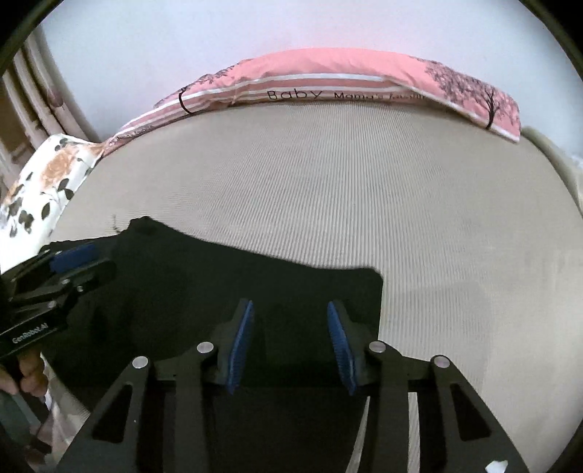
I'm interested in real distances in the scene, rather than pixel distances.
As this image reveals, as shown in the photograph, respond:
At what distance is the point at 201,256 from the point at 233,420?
0.133m

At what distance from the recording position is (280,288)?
6.10 inches

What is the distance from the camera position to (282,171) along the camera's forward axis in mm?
234

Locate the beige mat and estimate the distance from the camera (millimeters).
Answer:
(364, 182), 206 millimeters

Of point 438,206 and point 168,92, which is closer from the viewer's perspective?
point 438,206

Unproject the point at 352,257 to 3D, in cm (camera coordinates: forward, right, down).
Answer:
(16.8, 4.8, 0.9)

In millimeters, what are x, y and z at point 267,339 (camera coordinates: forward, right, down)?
(137, -15, 61)

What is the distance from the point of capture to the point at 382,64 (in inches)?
9.12

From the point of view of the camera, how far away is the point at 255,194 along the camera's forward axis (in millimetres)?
222

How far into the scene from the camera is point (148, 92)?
497 mm

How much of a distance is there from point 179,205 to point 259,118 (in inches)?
7.56

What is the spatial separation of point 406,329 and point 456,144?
0.853 ft

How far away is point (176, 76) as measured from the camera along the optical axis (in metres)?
0.449

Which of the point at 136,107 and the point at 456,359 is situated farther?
the point at 136,107

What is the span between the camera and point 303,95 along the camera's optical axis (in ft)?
1.015

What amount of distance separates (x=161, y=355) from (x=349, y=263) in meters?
0.166

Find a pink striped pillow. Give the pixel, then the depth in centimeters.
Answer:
(328, 80), 27.0 centimeters

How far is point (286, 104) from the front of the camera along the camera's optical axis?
1.075 feet

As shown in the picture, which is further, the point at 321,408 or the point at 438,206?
the point at 438,206

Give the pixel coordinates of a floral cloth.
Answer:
[40, 182]
